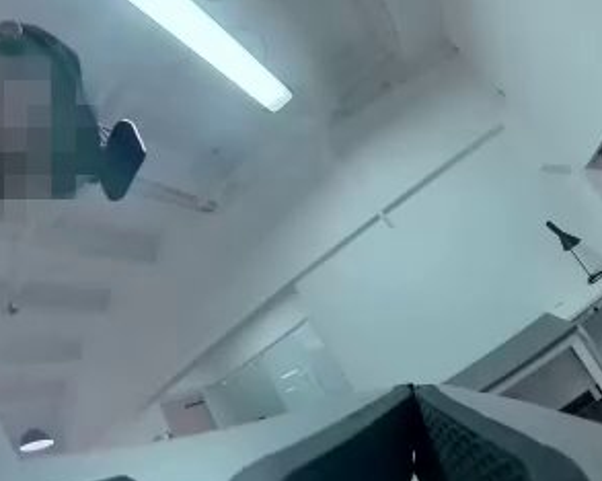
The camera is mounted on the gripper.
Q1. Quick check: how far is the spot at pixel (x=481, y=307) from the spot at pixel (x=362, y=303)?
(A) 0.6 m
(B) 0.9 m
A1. (B) 0.9 m

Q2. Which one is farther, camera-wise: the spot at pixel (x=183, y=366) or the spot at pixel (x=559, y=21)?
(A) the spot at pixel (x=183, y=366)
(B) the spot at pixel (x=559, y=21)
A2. (A) the spot at pixel (x=183, y=366)

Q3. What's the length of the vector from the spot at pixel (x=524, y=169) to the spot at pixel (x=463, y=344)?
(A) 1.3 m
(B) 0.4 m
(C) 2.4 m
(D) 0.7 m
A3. (A) 1.3 m

